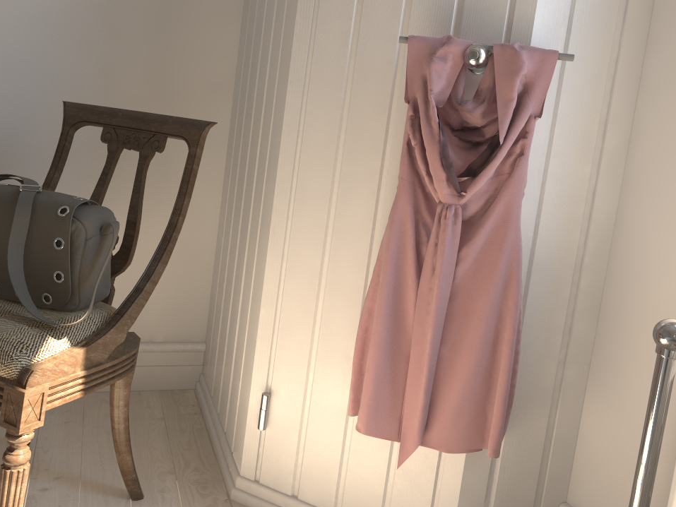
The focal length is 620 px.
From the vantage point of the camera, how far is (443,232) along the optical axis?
1211 mm

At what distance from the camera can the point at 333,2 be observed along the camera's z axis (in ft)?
4.29

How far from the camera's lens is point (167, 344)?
2.04 m

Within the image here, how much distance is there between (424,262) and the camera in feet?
4.10

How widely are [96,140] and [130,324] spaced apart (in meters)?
0.78

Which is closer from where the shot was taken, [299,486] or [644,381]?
[644,381]

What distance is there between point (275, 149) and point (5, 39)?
2.91 feet

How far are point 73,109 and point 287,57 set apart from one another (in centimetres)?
59

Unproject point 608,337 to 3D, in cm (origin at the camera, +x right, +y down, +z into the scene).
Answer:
(57, 18, 135)

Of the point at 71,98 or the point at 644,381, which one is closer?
the point at 644,381

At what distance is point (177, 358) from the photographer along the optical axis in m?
2.07

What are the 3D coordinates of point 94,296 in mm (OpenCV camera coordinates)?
(-464, 82, 1197)

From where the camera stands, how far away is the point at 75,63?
1753mm

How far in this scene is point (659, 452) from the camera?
1131 millimetres

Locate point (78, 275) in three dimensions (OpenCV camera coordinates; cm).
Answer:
(-51, 4, 122)

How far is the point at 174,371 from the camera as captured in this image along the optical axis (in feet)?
6.79

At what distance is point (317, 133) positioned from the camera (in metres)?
1.36

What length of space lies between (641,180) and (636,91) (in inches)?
7.3

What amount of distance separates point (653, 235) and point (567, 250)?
16 cm

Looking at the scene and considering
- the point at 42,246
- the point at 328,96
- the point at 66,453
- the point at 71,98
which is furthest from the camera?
the point at 71,98

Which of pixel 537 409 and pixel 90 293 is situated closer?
pixel 90 293

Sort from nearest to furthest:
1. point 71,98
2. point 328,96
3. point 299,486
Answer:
point 328,96 < point 299,486 < point 71,98

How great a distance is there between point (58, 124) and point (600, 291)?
1.51 meters
